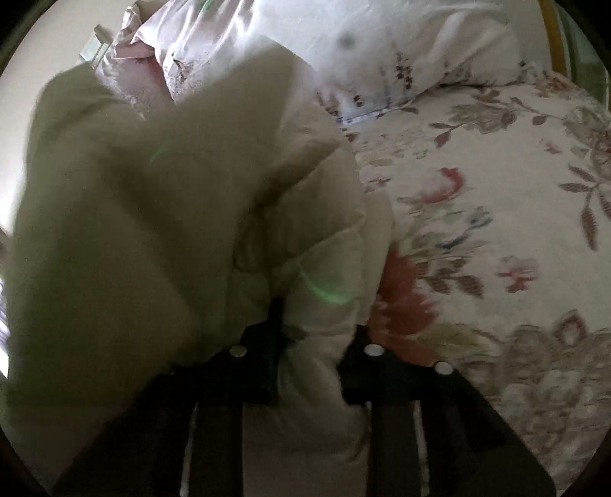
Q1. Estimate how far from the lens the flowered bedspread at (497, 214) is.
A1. The flowered bedspread at (497, 214) sits about 117 millimeters away.

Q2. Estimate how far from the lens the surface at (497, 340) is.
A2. The surface at (497, 340) sits about 84 millimeters away.

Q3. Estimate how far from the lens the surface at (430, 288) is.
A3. The surface at (430, 288) sits about 121 millimeters away.

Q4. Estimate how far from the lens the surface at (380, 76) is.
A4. The surface at (380, 76) sits about 192 millimeters away.

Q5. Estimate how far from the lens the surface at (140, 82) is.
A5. The surface at (140, 82) sits about 241 millimeters away.

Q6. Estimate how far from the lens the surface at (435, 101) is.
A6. The surface at (435, 101) sits about 207 millimeters away.

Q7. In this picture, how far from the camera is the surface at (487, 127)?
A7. Depth: 151 millimeters.

